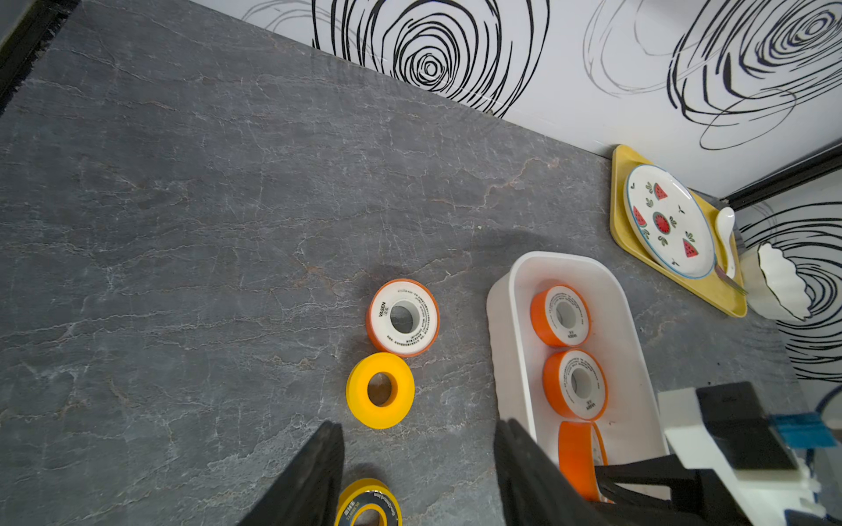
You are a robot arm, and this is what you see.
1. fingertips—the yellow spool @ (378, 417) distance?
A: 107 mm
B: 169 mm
B
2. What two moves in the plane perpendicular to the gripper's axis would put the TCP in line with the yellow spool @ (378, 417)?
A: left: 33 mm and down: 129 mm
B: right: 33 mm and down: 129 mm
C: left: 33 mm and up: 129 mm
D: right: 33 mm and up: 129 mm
A
